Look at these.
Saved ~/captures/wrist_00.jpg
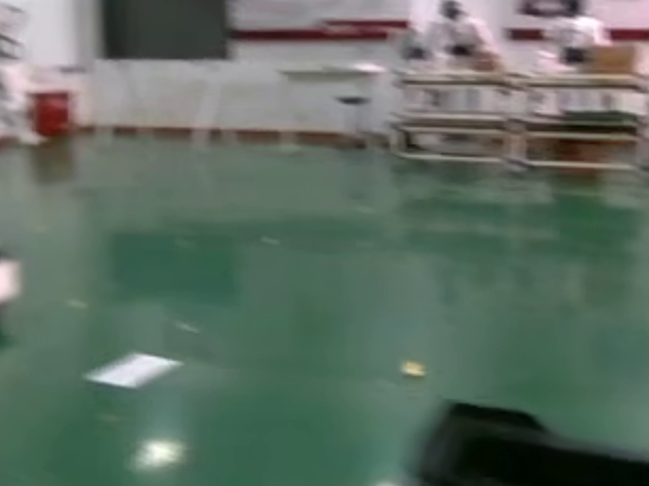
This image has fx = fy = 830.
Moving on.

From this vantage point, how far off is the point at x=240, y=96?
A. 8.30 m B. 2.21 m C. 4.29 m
A
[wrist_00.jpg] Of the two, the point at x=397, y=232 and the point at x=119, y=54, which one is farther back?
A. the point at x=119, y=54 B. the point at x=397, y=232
A
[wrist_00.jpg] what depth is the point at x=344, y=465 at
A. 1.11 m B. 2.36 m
B
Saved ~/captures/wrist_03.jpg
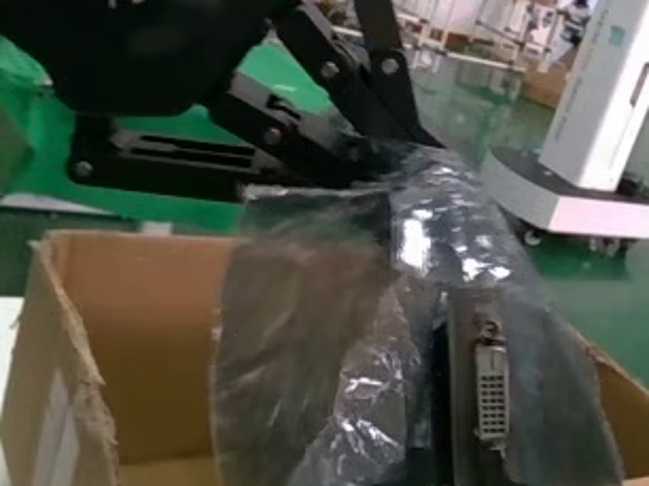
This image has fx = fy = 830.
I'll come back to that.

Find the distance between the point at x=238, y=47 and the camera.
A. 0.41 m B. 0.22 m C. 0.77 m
B
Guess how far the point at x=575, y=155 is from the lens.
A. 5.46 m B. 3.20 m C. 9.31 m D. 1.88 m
B
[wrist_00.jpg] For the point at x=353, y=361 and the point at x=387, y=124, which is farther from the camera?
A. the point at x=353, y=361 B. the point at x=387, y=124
B
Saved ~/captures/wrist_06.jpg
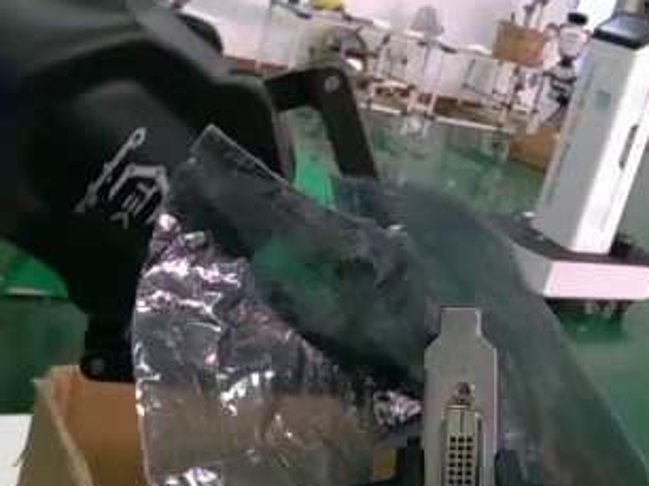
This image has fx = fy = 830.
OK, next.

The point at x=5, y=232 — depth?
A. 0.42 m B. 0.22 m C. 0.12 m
B
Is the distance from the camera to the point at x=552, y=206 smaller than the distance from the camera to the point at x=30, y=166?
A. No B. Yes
A
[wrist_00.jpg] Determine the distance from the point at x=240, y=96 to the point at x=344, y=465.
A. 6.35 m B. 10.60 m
A
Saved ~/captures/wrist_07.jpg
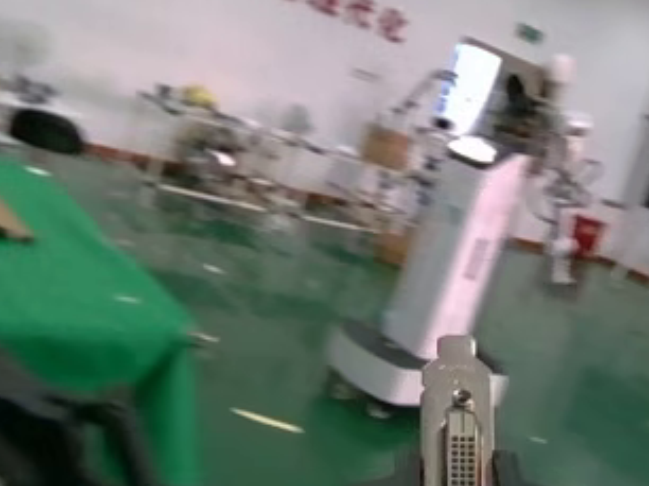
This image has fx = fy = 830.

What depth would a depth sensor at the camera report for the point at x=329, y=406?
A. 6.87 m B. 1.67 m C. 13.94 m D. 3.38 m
D
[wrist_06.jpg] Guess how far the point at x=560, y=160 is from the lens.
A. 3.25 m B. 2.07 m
A
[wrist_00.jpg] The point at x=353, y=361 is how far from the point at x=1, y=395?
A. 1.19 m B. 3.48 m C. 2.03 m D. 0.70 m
A
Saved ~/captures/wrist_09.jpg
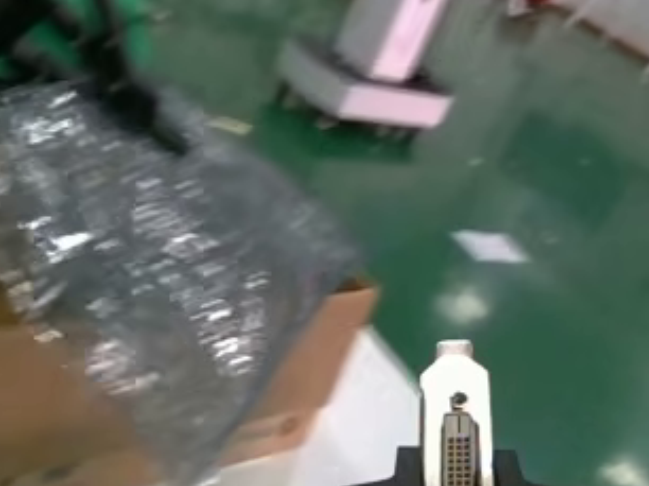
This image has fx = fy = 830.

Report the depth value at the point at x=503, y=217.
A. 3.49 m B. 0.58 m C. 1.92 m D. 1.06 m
A
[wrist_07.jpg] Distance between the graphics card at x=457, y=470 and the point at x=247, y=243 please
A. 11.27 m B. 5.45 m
B
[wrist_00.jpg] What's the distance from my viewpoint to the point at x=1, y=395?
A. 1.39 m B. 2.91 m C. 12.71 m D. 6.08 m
B
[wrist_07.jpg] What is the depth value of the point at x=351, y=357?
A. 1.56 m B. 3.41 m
B
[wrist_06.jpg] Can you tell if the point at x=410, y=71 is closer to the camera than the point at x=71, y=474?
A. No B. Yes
A
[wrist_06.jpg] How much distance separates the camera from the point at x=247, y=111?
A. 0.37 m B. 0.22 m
B
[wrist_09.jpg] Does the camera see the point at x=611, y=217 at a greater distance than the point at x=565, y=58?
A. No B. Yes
A
